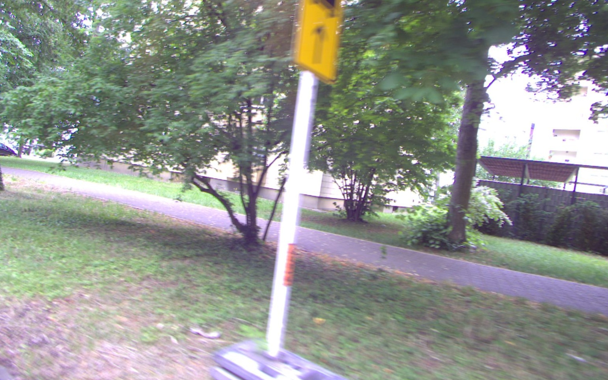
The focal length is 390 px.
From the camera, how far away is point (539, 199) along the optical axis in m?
14.7

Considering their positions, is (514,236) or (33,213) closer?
(33,213)

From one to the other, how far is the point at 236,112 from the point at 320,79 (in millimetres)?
1368

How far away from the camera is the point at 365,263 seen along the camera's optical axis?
697cm

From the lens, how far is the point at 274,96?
3394 mm

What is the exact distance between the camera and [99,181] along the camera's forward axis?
16.4 m

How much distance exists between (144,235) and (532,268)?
8.09 meters

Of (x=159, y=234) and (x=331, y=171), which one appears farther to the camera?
(x=159, y=234)

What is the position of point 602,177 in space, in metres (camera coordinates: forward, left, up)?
(48.49, -35.60, 1.41)

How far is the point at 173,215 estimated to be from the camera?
390 inches

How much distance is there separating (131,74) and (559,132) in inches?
2344

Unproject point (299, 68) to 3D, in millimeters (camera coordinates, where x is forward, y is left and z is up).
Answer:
(2227, 26, 668)

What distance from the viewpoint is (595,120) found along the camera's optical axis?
8.26 m

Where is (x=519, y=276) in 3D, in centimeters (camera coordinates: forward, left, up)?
(767, -411, -160)

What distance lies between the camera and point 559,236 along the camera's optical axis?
13965 millimetres

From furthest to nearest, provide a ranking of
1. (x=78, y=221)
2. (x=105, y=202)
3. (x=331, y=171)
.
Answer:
(x=105, y=202), (x=78, y=221), (x=331, y=171)

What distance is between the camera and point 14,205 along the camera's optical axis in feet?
26.1

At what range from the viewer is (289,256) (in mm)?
6956

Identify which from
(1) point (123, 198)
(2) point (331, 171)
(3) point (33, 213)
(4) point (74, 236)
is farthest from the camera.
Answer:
(1) point (123, 198)

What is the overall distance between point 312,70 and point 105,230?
6020 millimetres

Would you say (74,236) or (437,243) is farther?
(437,243)

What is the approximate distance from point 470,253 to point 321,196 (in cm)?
913

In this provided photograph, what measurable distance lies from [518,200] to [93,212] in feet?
47.2
